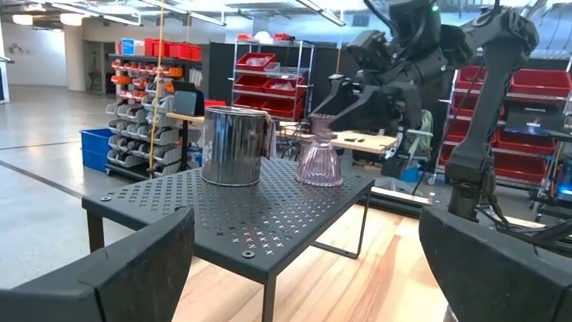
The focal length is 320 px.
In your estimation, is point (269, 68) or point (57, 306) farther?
point (269, 68)

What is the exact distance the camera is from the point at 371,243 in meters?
0.59

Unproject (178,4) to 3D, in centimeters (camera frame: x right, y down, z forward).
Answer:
(-170.7, -247.9, 513.0)

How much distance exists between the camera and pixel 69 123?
200.50 inches

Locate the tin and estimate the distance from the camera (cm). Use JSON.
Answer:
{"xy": [231, 148], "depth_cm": 38.7}

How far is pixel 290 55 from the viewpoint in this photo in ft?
15.14

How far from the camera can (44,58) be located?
5.54 meters

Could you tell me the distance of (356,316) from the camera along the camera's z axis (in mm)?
397

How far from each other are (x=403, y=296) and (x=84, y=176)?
3.50 metres

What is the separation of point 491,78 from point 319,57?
13.367 feet

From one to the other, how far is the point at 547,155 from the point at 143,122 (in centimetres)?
428.6

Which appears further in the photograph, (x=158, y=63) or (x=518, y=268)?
(x=158, y=63)

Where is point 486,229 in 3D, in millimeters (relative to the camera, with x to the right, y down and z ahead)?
(53, 18, 86)

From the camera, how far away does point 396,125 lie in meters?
0.43

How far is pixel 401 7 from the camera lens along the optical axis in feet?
1.42

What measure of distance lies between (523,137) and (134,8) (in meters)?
5.73

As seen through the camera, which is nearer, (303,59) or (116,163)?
(116,163)

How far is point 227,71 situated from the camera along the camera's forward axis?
4.86m
